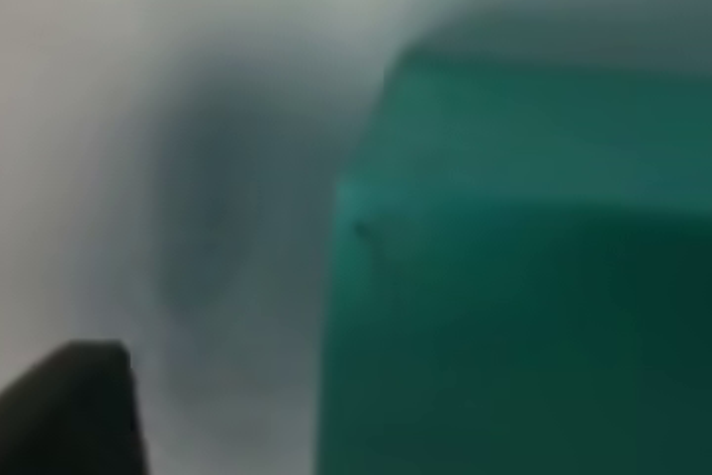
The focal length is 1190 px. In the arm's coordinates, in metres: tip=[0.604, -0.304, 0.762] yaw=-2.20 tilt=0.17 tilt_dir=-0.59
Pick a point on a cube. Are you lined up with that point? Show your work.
Cube: at (592, 301)
Where the gripper would land: (552, 396)
Error right in the picture ~ 0.003 m
Error up in the picture ~ 0.016 m
Picture right, in the arm's axes = (cos(yaw), sin(yaw)) = (cos(-2.20), sin(-2.20)) = (-0.589, -0.808)
Picture up, in the arm's axes = (-sin(yaw), cos(yaw)) = (0.808, -0.589)
Move = error right * picture right + error up * picture up = 0.003 * (-0.589, -0.808) + 0.016 * (0.808, -0.589) = (0.011, -0.012) m
New position = tip + move = (0.604, -0.304) + (0.011, -0.012) = (0.615, -0.316) m
Length of the move = sqrt(0.011**2 + (-0.012)**2) = 0.016 m
Lined up (within 0.02 m)? 0.016 < 0.02, so yes
